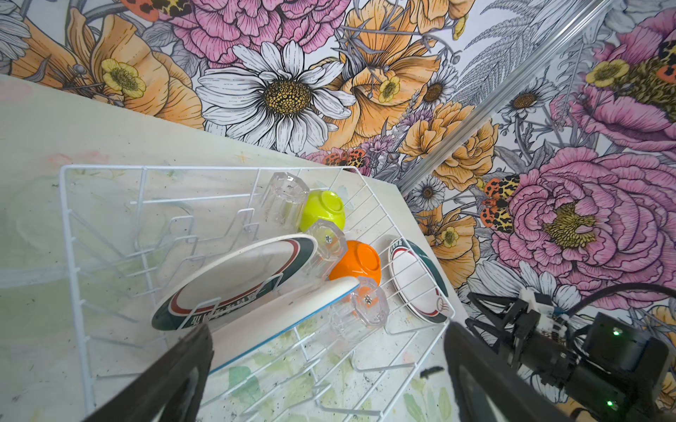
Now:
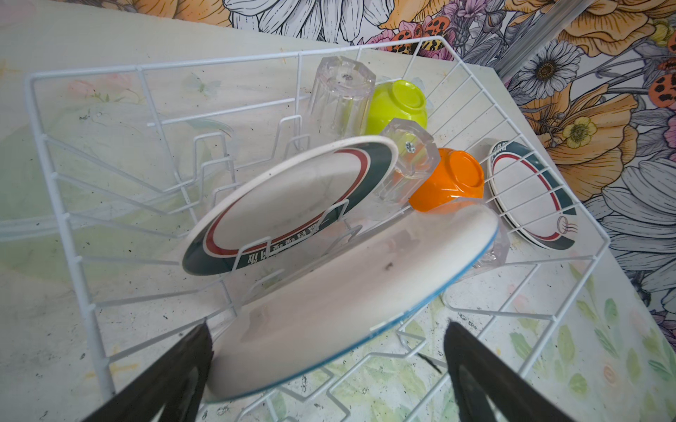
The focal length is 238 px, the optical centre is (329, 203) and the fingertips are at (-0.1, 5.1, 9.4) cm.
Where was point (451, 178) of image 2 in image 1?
[358, 263]
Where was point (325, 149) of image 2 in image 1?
[271, 241]
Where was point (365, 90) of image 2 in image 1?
[301, 198]
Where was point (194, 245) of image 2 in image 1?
[164, 304]
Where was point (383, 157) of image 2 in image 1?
[308, 247]
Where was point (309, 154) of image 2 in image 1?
[260, 244]
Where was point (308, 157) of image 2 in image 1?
[259, 245]
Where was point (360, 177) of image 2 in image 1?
[292, 257]
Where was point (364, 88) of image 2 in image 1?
[301, 197]
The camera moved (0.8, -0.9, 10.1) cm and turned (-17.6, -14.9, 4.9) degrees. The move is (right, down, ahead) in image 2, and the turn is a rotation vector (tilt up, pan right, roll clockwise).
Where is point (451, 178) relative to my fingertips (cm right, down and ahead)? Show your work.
Same point in image 1: (358, 263)
Lens distortion: small
Corrected for the turn = (358, 263) rotated by (17.6, 14.9, -4.9) degrees = (425, 184)
Parallax in x = 425 - 451 = -26 px
Pixels from centre = 425 - 329 = 96 px
Depth = (focal length * move right - pixels from centre * move ahead) / parallax = (238 * 0.8 - 96 * 10.1) / (-26) = (190.4 - 969.6) / (-26) = -779.2 / (-26) = 30.0 cm
Right of the camera: about 15.5 cm
Down from the camera: about -2.9 cm
From the fingertips = (right, down, depth) - fingertips = (15.5, -2.9, 30.0) - (-0.1, 5.1, 9.4) = (15.6, -8.0, 20.6) cm
Would the fingertips close on that exact spot? no
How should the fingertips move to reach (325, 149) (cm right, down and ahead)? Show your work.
Same point in image 1: (271, 241)
Lens distortion: small, but non-square pixels can throw off triangulation
Depth by eye: about 12.4 cm
Right of the camera: about -0.2 cm
Down from the camera: about -2.6 cm
From the fingertips = (right, down, depth) - fingertips = (-0.2, -2.6, 12.4) - (-0.1, 5.1, 9.4) = (-0.1, -7.7, 3.0) cm
Would the fingertips close on that exact spot? no
